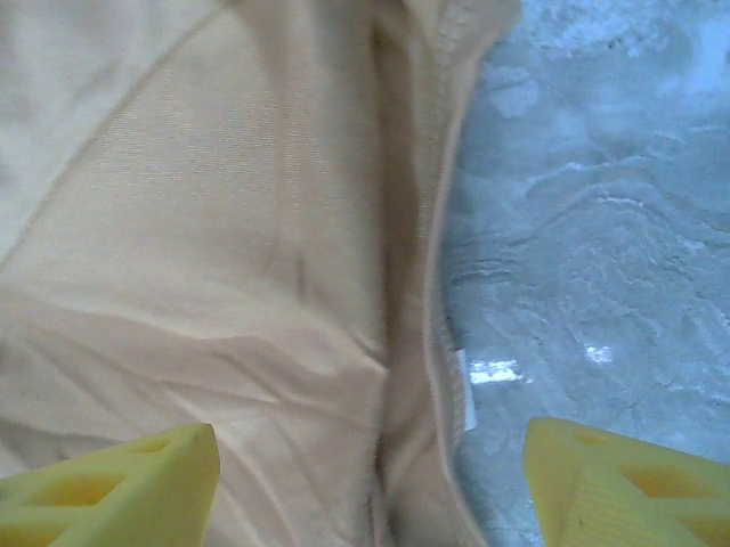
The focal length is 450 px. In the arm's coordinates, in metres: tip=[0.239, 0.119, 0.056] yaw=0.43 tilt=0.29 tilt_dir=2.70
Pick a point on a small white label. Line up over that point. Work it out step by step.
Small white label: pixel (467, 393)
Where the gripper would land: (398, 357)
Gap right in the image ≈ 0.020 m
Gap up in the image ≈ -0.010 m
Image right, in the arm's axes = (cos(yaw), sin(yaw)) = (cos(0.43), sin(0.43)) = (0.909, 0.417)
Image up, in the arm's axes = (-sin(yaw), cos(yaw)) = (-0.417, 0.909)
Move = gap right × image right + gap up × image up = 0.020 × (0.909, 0.417) + (-0.010) × (-0.417, 0.909) = (0.022, -0.001) m
New position = tip + move = (0.239, 0.119) + (0.022, -0.001) = (0.261, 0.118) m
Distance to move = √(0.022² + (-0.001)²) = 0.022 m
Lined up already (within 0.02 m)? 0.022 ≥ 0.02, so no
